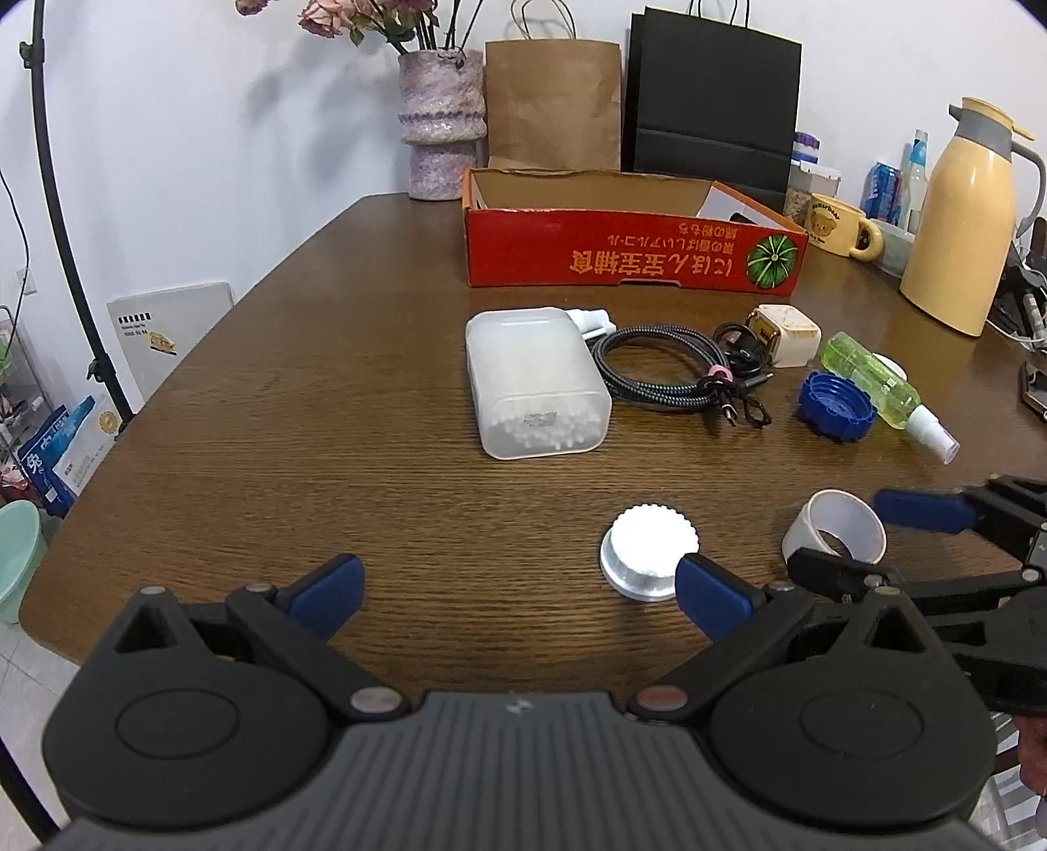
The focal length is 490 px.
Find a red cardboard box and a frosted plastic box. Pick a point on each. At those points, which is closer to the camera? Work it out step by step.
Red cardboard box: at (532, 226), depth ~ 37.0 cm
Frosted plastic box: at (540, 394), depth ~ 22.6 cm
Comparison: 22.6 < 37.0
Answer: frosted plastic box
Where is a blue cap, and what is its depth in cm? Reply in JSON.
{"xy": [841, 412], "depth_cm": 26.4}
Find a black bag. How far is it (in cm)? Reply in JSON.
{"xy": [710, 90], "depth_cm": 53.9}
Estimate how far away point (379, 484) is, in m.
0.229
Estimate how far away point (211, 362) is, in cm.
32.0
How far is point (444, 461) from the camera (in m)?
0.243
